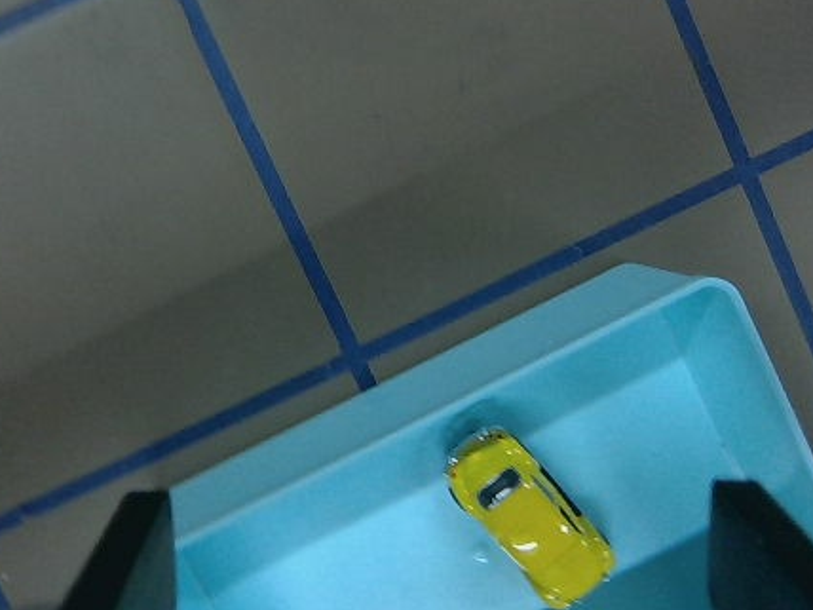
gripper to the yellow beetle car: go left or go right? right
In the approach direction, what's the distance between the fingertips and the yellow beetle car (centimetres)? around 28.4 centimeters
